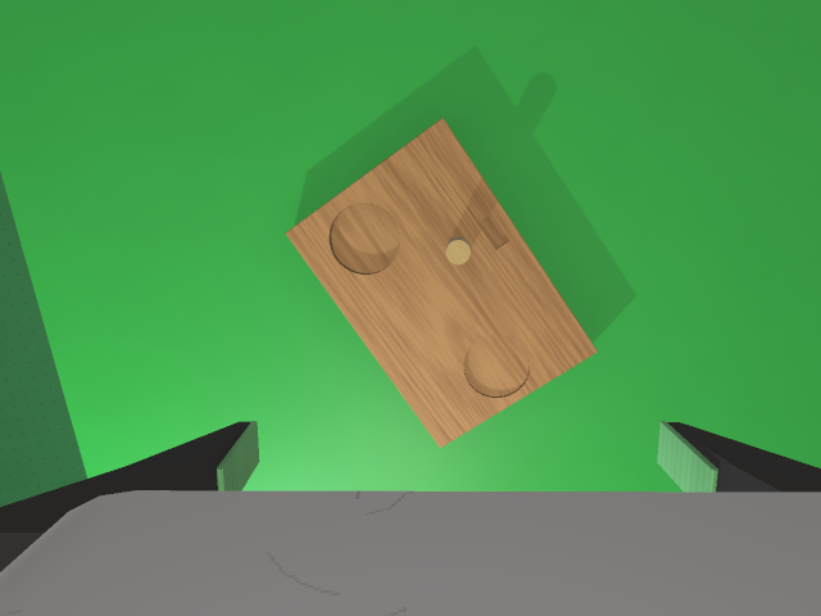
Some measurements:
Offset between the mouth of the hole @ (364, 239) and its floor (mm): 7
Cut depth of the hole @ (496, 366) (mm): 3
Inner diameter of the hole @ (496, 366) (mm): 47
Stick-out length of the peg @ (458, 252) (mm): 26
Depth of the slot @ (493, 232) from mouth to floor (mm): 4
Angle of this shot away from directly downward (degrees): 13
